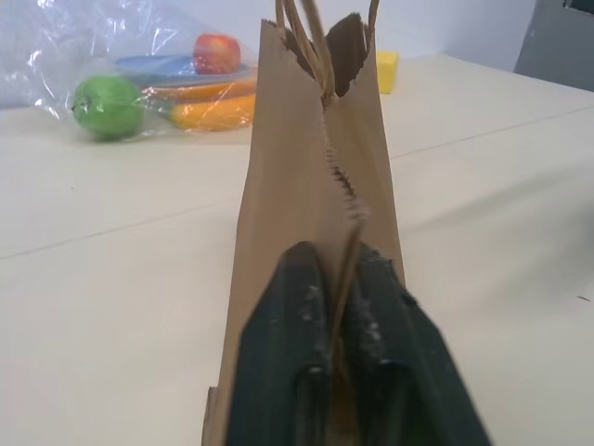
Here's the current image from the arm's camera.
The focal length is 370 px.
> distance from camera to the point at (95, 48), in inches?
It's about 18.0 in away.
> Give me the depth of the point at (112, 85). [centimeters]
Estimated at 43.0 cm.
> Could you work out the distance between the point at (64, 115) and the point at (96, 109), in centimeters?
My estimate is 6.2 cm.
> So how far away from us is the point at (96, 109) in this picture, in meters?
Depth: 0.416 m.
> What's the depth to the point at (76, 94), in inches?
Maybe 16.6 in.
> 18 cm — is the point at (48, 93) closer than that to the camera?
nope
